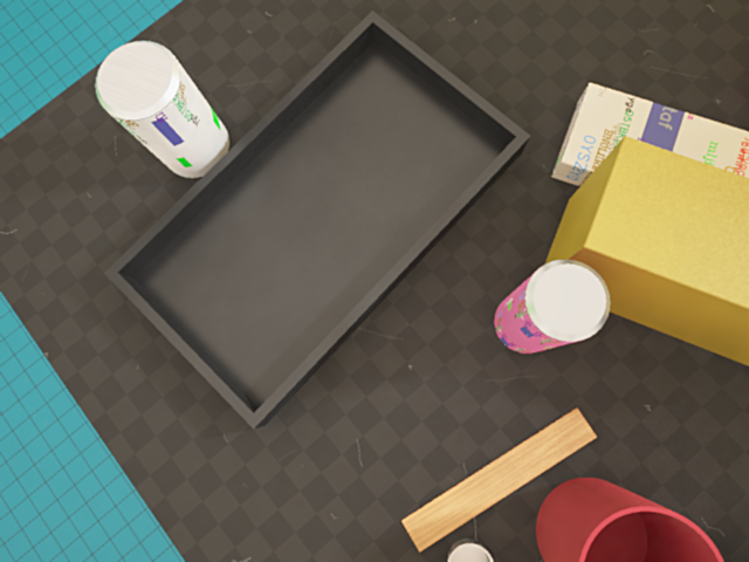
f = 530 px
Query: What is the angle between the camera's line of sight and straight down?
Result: approximately 12 degrees
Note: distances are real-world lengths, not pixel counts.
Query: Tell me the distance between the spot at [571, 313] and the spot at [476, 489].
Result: approximately 19.0 cm
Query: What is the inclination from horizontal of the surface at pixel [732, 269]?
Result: approximately 0 degrees
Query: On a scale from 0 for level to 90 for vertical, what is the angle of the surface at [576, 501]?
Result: approximately 89 degrees
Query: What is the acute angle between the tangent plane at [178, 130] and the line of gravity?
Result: approximately 0 degrees
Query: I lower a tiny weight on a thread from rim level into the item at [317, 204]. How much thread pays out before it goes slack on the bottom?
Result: approximately 2.7 cm
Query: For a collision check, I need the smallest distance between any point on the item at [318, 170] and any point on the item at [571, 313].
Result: approximately 7.8 cm
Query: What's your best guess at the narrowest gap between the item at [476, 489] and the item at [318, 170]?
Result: approximately 13.8 cm
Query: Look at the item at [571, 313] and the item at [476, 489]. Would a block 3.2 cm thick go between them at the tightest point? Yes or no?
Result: yes
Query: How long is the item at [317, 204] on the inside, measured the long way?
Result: approximately 32.4 cm
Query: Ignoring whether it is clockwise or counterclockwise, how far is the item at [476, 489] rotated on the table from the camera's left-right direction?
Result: approximately 32 degrees
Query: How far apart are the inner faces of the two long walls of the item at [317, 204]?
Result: approximately 17.3 cm
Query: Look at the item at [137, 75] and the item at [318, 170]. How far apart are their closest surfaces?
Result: approximately 1.3 cm
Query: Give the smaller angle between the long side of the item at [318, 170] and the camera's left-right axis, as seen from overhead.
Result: approximately 47 degrees
